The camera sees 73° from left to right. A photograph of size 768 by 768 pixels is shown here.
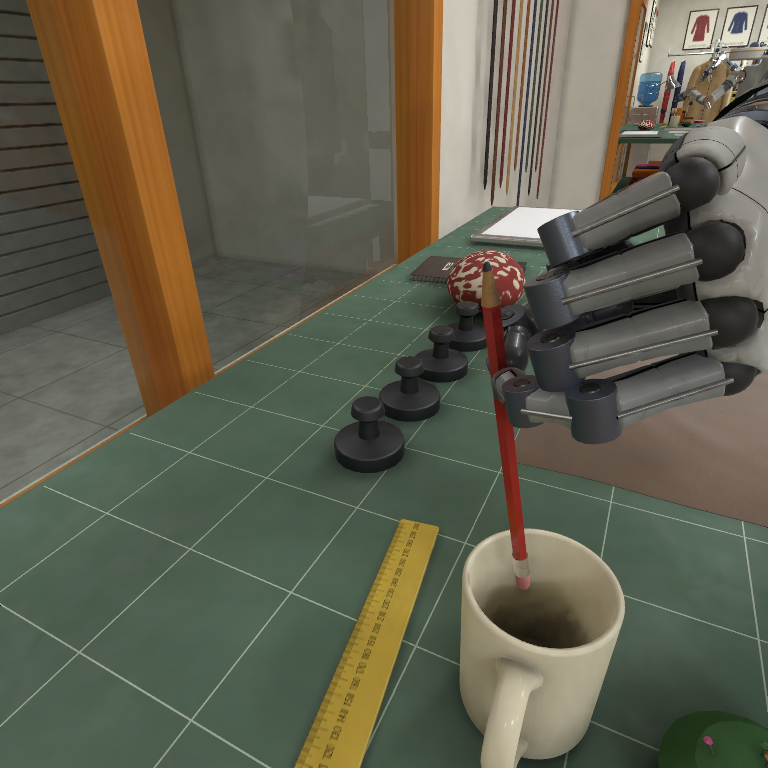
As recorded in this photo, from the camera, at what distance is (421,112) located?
138.5 cm

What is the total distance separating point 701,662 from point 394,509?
9.44 inches

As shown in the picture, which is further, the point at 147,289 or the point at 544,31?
the point at 544,31

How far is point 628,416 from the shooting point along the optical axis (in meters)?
0.16

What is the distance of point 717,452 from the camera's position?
514 millimetres

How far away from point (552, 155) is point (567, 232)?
3.17m

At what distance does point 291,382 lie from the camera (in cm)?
67.2

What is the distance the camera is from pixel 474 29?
5.067ft

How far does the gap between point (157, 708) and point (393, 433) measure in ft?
0.98

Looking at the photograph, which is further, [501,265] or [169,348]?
[501,265]

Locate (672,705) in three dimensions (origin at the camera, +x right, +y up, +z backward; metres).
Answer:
(0.169, -0.188, -0.305)

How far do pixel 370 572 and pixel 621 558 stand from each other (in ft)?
0.64

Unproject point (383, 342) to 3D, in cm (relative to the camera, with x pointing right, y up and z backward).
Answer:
(-0.1, 6.2, -77.5)

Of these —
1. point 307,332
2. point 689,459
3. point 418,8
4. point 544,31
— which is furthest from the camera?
point 544,31

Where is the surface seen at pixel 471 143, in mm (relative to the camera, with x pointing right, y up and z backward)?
(287, 789, -1709)

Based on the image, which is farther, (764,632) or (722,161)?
(764,632)

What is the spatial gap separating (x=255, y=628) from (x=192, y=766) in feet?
0.28

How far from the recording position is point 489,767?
8.99 inches

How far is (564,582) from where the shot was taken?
306mm

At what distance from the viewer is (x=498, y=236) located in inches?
49.21

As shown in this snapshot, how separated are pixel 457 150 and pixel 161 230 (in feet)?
3.87

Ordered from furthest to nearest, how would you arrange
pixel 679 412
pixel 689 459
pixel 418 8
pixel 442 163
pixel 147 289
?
pixel 442 163
pixel 418 8
pixel 147 289
pixel 679 412
pixel 689 459

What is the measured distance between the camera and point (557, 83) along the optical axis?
2.69m
